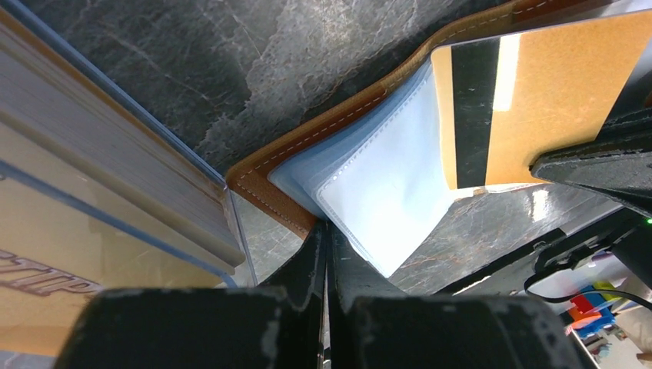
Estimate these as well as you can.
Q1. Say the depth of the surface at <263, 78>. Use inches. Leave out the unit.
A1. 3.6

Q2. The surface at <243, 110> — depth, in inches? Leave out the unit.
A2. 3.8

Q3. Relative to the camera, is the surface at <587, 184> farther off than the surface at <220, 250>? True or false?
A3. true

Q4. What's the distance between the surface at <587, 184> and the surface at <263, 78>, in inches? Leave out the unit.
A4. 5.1

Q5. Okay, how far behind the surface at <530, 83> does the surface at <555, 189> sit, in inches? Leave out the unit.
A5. 4.7

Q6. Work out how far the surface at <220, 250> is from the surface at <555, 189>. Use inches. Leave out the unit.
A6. 8.9

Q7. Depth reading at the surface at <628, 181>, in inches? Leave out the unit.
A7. 4.8

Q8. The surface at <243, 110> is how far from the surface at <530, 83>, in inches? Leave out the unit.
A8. 3.5

